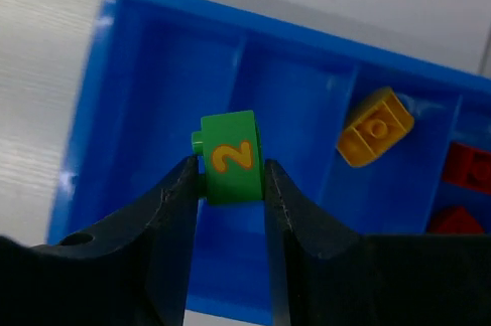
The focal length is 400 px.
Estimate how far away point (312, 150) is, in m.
0.338
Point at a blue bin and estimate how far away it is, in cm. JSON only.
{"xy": [177, 58], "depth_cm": 32.7}
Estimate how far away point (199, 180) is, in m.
0.136
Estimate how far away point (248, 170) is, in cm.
13.9
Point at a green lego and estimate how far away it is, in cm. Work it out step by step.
Location: (229, 144)
Edges: (222, 114), (234, 202)
Apparent size = √((234 − 222)² + (202 − 114)²) = 89 px
Actual size ≈ 3.2 cm
Distance = focal length × actual size / apparent size = 400 × 3.2 / 89 = 14.4 cm
